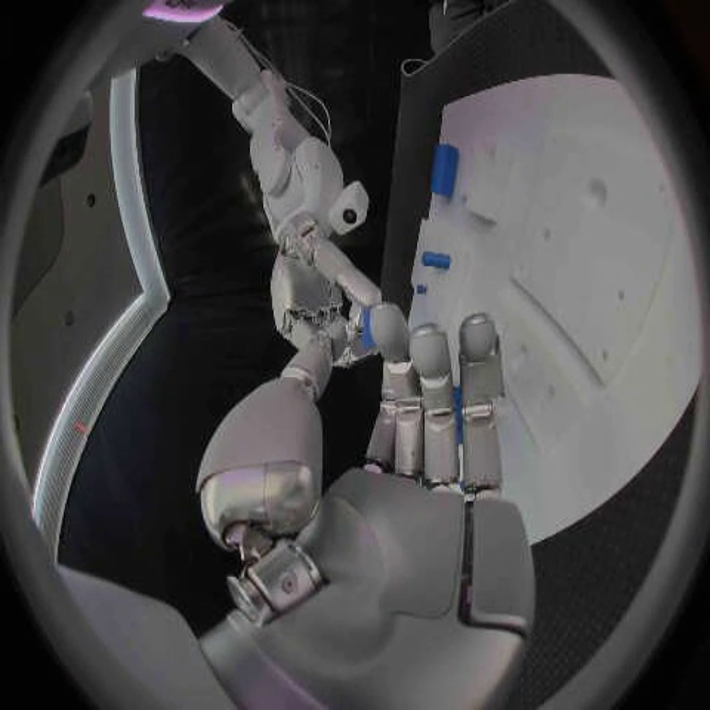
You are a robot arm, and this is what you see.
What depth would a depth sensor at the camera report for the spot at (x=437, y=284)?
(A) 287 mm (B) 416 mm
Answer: A
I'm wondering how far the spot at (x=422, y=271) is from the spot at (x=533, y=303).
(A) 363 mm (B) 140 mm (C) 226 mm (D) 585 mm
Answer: C
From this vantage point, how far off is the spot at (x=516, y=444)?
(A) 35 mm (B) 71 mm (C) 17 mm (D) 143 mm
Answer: D
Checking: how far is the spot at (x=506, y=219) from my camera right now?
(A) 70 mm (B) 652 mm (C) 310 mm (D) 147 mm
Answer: D
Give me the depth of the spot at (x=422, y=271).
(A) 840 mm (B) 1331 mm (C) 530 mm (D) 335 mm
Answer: D
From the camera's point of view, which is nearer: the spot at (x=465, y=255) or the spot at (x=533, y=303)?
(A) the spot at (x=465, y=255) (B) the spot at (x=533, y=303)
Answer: B
